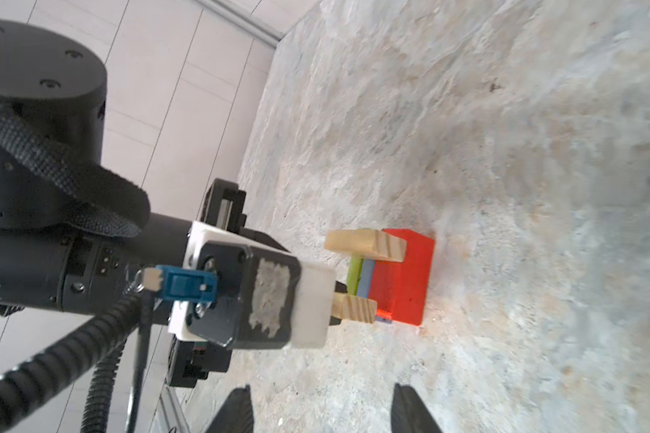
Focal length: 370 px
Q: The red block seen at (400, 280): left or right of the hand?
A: right
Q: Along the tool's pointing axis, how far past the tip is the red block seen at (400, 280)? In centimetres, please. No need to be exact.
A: 14 cm
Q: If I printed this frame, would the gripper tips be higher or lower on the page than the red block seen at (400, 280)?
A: lower
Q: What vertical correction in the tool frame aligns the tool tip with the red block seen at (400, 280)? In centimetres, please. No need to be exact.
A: down 8 cm
